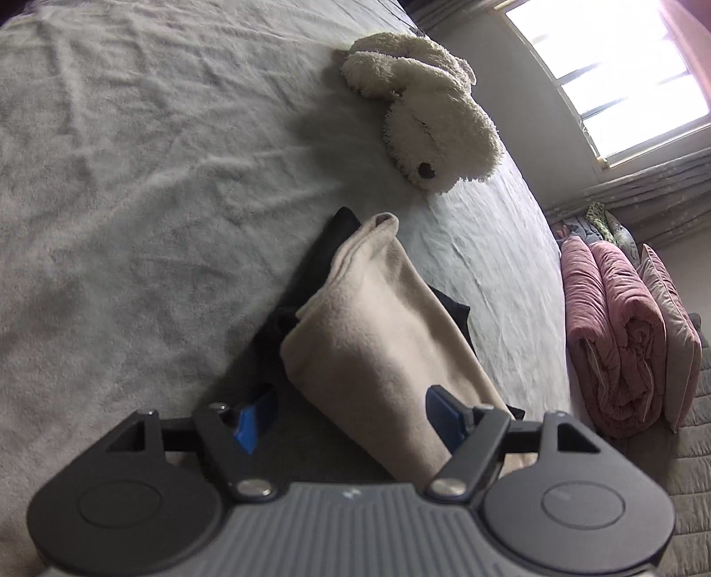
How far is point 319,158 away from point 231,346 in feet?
0.520

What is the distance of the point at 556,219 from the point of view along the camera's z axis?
1.780m

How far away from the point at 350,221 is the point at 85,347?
17.1cm

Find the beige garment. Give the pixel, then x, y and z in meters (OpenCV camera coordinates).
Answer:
(378,337), at (0.012, 0.011, 0.148)

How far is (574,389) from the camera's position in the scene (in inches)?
27.01

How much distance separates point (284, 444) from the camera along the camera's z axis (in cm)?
14.1

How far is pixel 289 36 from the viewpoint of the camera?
10.16 inches

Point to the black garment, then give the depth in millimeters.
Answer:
(320,258), 184 millimeters

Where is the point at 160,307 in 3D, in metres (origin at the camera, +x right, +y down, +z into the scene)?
(-0.079, -0.002, 0.123)

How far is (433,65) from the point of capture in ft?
1.064

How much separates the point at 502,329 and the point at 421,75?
31.2cm

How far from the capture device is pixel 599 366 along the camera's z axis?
712mm

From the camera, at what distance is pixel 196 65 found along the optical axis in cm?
16.6

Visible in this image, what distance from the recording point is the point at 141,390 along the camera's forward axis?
10.9 cm

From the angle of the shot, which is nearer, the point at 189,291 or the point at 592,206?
the point at 189,291

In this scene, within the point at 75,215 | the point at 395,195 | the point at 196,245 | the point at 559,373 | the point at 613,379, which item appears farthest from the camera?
the point at 613,379

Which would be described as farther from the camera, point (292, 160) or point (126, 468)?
point (292, 160)

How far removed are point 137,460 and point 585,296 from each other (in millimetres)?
1032

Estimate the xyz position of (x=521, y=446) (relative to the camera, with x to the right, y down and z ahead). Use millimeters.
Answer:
(52, 41, 85)
